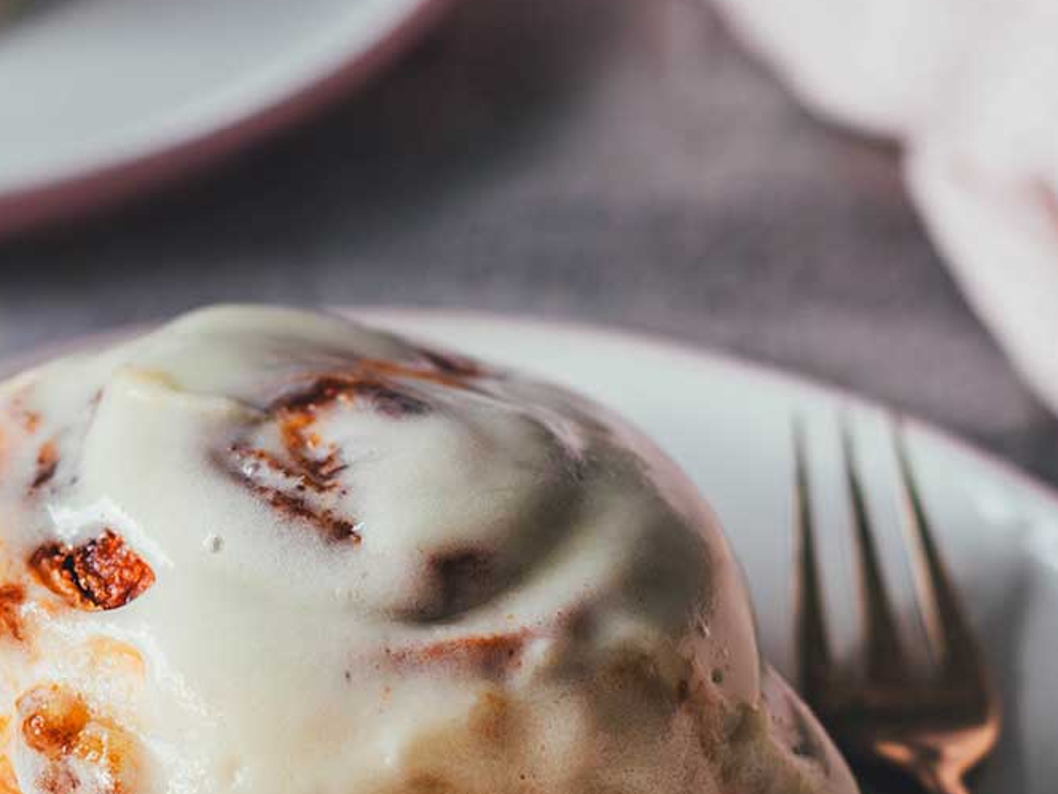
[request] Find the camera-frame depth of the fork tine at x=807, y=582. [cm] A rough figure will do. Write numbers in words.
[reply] forty-four centimetres
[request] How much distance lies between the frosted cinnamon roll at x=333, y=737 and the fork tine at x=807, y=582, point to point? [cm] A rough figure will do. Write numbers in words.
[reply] eight centimetres
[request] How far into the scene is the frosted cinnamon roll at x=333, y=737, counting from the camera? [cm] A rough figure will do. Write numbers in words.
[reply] thirty-eight centimetres
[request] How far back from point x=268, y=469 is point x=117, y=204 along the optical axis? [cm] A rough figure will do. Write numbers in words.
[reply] fourteen centimetres
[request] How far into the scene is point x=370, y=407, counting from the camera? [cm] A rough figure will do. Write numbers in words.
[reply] forty centimetres
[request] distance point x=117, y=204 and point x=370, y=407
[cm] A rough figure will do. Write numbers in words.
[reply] fourteen centimetres
